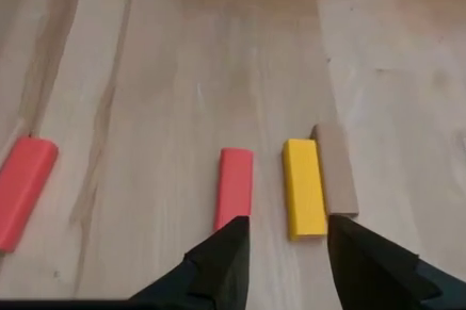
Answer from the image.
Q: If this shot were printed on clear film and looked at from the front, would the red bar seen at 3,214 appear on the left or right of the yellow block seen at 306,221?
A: left
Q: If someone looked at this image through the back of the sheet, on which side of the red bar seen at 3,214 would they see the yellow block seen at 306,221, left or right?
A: left
